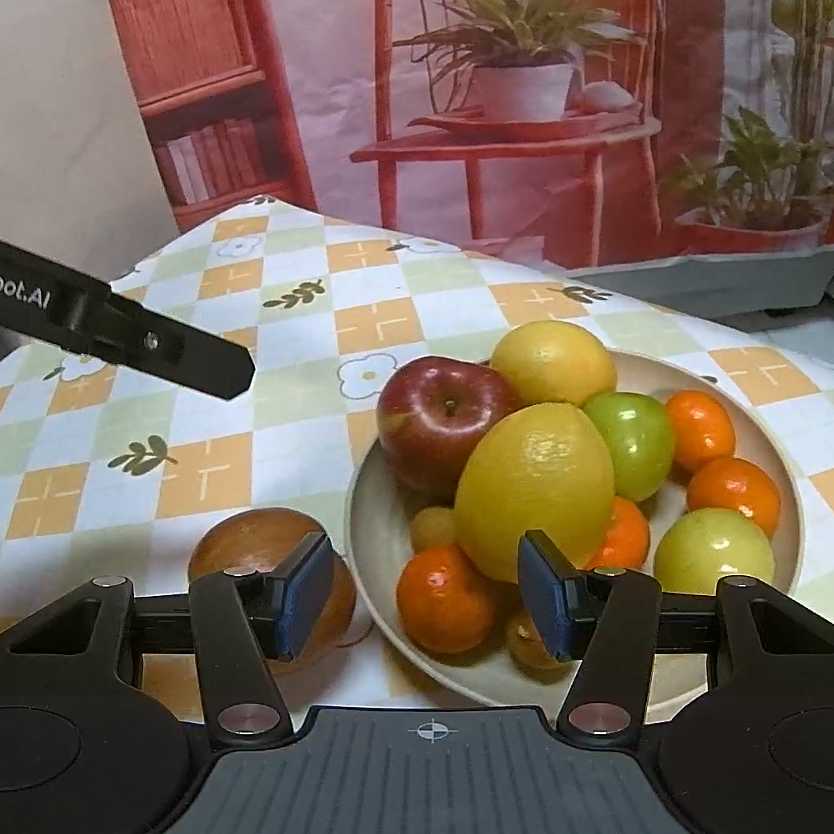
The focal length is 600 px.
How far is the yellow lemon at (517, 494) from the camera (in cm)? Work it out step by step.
True size ≈ 5.5 cm
Opposite edges: (454, 509), (613, 473)
Size in pixels = √((613 − 454)² + (509 − 473)²) = 163 px
Distance from the camera = focal length × true size / size in pixels = 600 × 5.5 / 163 = 20.2 cm
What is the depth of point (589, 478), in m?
0.184
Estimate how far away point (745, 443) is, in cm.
25.1
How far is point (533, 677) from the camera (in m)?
0.201
